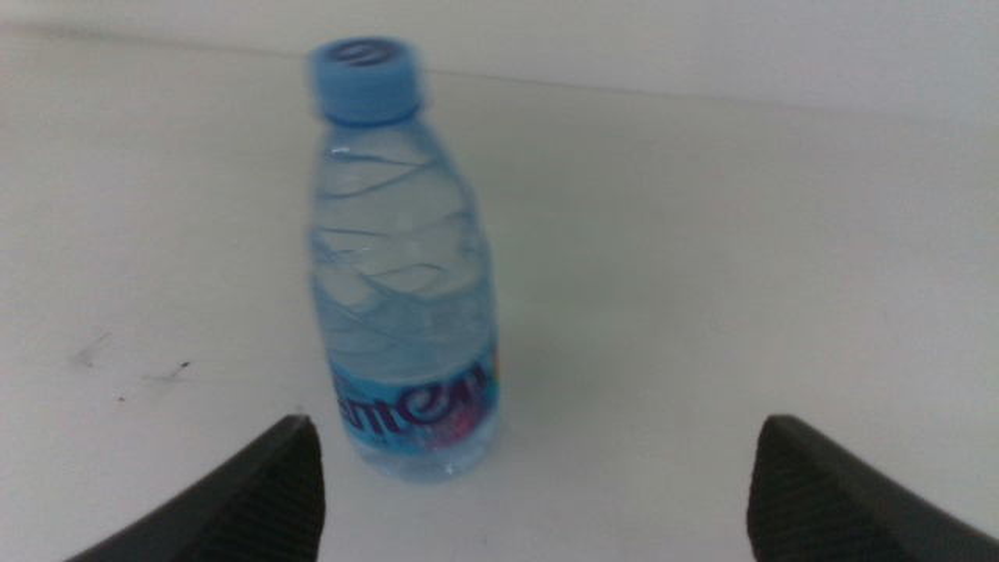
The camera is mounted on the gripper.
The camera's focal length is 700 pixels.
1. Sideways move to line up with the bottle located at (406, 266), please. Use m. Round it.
left by 0.03 metres
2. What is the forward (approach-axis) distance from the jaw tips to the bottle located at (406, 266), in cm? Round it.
11 centimetres
